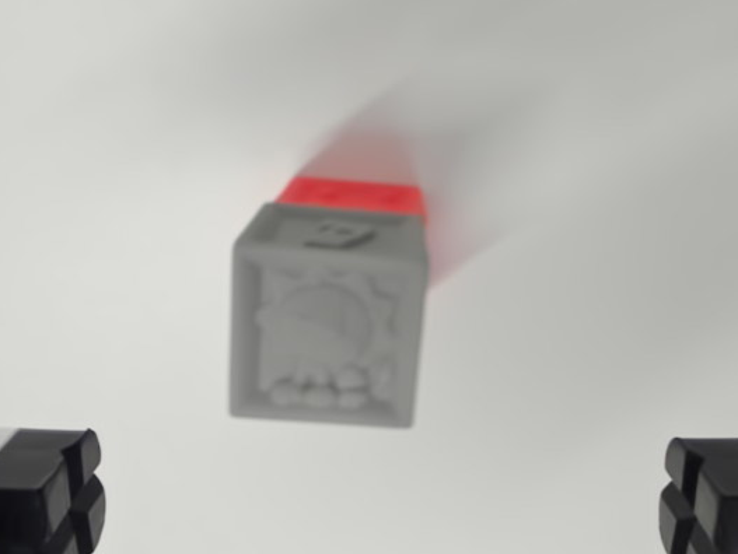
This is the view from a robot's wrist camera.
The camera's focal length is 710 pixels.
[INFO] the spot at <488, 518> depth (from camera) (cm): 34.7
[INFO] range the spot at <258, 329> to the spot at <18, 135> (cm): 16.3
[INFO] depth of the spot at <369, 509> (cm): 34.8
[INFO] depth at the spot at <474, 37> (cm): 27.8
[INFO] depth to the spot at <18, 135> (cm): 29.8
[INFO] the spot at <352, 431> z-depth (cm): 33.5
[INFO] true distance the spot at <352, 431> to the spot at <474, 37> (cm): 18.4
